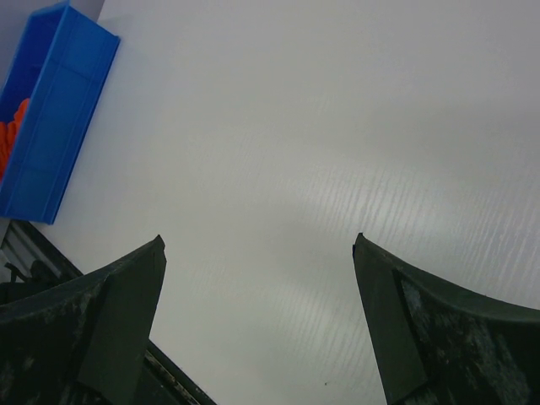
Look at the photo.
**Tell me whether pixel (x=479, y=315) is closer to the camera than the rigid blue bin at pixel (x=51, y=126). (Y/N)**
Y.

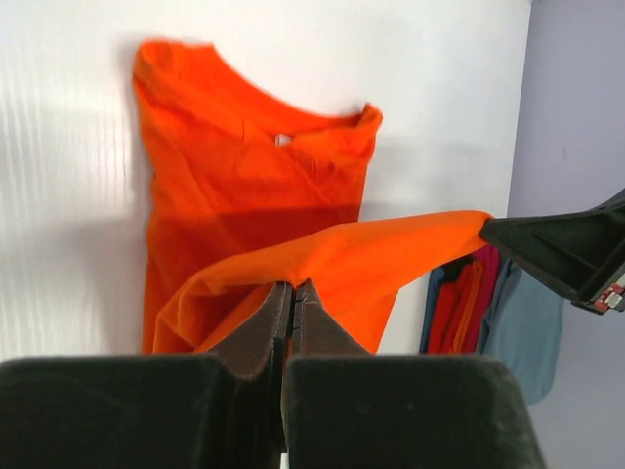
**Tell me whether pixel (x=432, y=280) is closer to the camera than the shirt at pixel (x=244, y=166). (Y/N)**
N.

